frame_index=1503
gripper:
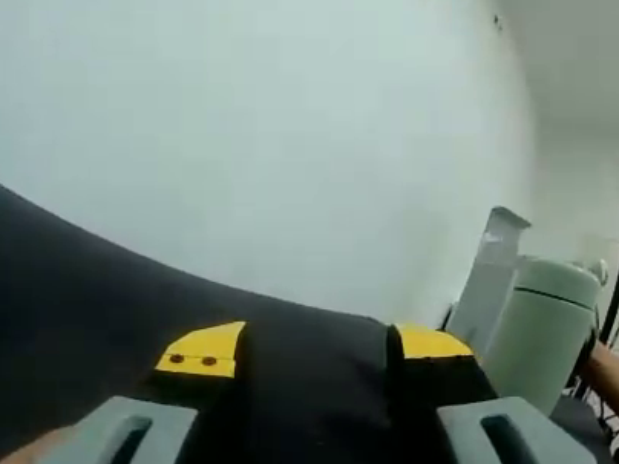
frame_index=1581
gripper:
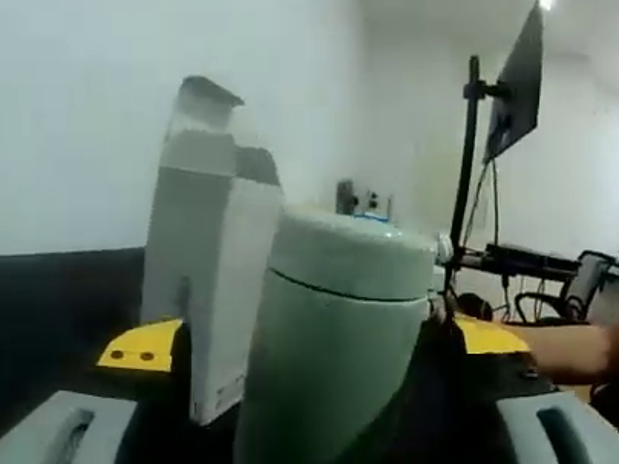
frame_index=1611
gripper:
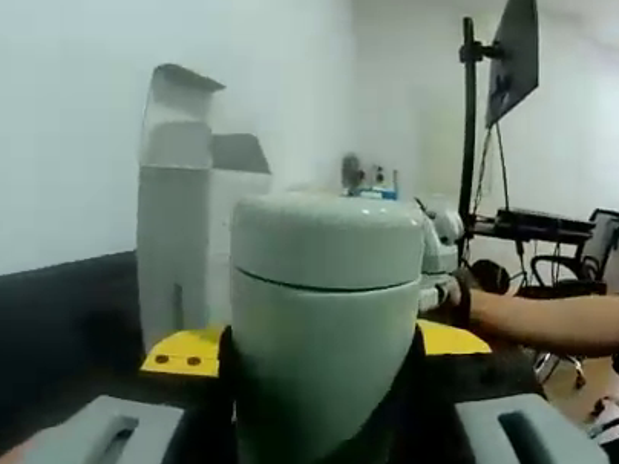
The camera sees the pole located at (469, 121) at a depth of 0.822 m.
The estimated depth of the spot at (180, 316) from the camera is 0.186 m.
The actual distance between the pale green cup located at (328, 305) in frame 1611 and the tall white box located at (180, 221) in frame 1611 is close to 0.126 m.
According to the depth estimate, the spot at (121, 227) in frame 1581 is 0.596 m from the camera.
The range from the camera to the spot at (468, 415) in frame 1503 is 0.059 m.
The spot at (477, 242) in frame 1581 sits 2.226 m from the camera.
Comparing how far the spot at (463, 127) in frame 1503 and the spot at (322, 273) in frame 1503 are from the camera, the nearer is the spot at (322, 273) in frame 1503.
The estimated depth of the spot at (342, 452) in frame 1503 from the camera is 0.181 m.
